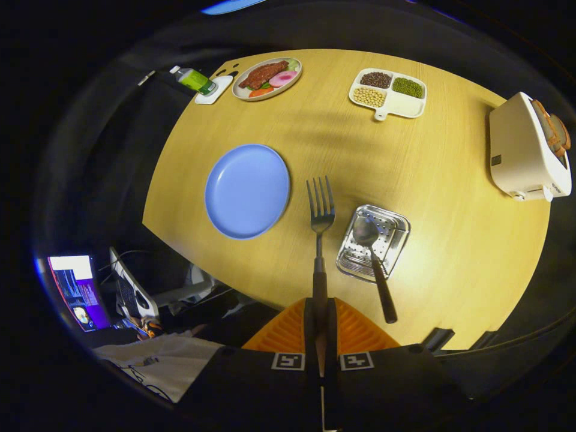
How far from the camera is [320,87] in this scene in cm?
35.4

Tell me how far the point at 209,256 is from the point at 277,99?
467 mm

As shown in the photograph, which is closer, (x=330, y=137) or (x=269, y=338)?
(x=269, y=338)

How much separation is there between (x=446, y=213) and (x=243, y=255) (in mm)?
419

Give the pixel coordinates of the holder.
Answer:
(372, 242)

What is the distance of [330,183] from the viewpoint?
0.345 meters

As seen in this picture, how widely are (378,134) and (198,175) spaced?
43.9cm

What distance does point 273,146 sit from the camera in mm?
392

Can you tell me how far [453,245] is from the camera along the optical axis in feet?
0.834

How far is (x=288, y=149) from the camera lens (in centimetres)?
37.8

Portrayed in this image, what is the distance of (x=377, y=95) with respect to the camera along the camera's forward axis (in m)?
0.297

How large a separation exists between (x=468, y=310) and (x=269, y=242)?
46.0cm

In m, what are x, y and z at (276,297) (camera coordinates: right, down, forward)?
(-0.031, 0.200, 0.390)

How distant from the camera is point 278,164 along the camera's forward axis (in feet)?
1.230

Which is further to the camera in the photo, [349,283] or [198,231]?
[198,231]

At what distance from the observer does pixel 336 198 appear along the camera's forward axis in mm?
341

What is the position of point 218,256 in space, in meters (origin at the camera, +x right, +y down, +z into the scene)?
(-0.173, 0.109, 0.450)

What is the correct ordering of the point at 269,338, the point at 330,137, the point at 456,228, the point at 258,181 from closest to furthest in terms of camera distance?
the point at 269,338
the point at 456,228
the point at 330,137
the point at 258,181
